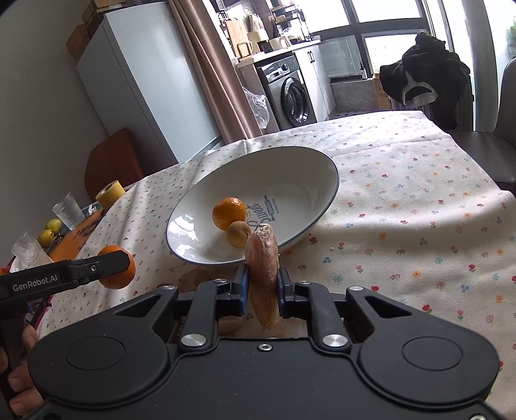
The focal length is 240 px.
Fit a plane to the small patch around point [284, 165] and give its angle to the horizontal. 36 deg.
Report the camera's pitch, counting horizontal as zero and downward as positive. 34 deg.
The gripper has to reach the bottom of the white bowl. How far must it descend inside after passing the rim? 3.3cm.
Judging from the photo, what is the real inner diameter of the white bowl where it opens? 19.3cm.
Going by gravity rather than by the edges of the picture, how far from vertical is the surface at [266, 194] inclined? 87 deg.
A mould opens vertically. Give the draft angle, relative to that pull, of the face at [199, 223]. 58 deg.
